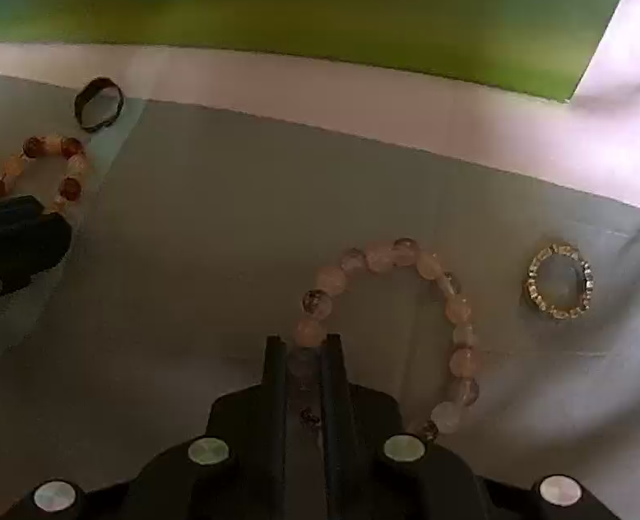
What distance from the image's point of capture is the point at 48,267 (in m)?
0.142

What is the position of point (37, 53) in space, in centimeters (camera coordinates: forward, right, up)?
(18.0, -12.2, 8.7)

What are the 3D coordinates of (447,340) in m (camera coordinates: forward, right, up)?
(0.132, 0.034, -0.022)

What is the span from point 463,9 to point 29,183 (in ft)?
0.512

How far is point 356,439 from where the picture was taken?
0.278 ft

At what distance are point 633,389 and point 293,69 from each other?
15.0 cm

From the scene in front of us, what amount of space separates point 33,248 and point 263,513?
10.6 cm

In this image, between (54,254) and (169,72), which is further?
(169,72)

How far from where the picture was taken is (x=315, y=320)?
13.4 centimetres

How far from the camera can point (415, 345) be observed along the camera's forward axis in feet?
0.434

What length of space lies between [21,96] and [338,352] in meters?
0.163

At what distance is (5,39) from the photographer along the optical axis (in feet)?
0.592

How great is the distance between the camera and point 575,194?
0.473 ft

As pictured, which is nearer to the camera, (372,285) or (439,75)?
(372,285)

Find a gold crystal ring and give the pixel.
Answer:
[560,280]

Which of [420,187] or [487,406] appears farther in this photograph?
[420,187]

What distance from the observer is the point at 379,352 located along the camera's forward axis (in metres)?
0.132

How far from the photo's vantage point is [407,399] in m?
0.128

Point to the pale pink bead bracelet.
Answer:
(419, 263)
